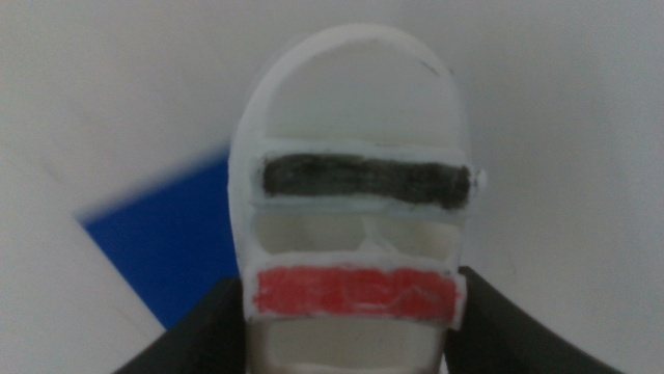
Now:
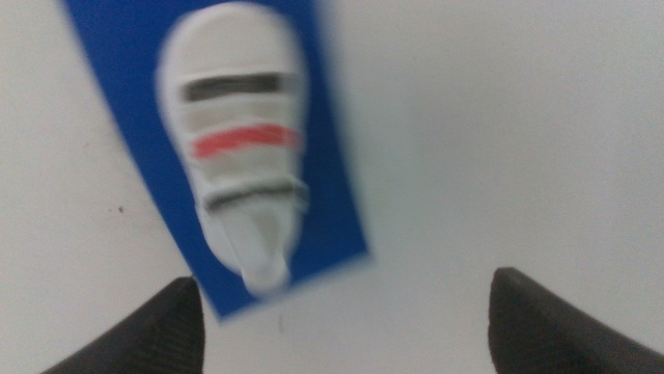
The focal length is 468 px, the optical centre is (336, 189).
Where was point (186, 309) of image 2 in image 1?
on the gripper
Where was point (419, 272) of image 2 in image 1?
out of view
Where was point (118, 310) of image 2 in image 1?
out of view
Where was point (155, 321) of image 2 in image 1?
on the gripper
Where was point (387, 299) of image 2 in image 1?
out of view
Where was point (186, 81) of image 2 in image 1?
moved
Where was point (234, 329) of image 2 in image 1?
out of view
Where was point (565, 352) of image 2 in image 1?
on the gripper
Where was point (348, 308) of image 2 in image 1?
out of view
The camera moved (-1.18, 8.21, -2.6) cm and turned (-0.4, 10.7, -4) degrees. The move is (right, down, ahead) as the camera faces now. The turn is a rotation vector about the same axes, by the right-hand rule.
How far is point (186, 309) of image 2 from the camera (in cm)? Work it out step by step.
Same point in image 1: it moves with the camera, so can't triangulate
Estimated depth ≈ 10.4 cm
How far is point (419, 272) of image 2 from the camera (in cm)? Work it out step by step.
Same point in image 1: out of view, so can't triangulate
Estimated depth ≈ 29.1 cm
